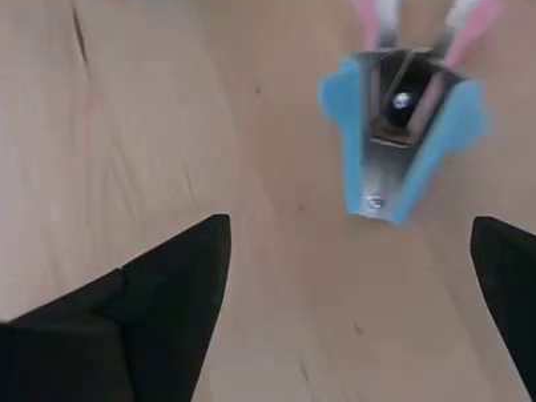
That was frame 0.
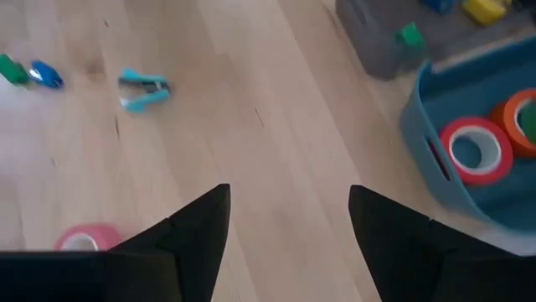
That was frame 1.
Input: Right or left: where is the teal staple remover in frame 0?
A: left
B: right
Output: B
